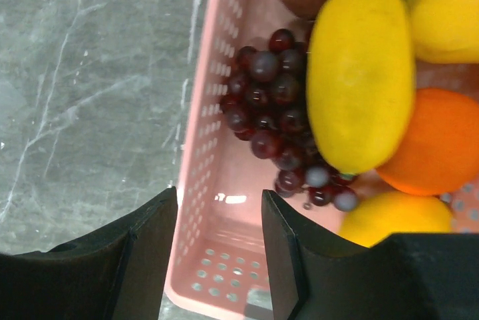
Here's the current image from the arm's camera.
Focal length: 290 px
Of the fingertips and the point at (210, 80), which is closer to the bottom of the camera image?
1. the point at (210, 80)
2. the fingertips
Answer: 2.
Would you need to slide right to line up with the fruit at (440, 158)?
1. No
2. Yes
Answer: 2.
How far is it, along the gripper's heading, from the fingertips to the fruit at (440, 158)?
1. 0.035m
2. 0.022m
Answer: 1.
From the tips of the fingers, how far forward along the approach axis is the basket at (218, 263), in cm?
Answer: 1.4cm.
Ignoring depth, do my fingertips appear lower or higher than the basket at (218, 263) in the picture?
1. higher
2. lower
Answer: 1.
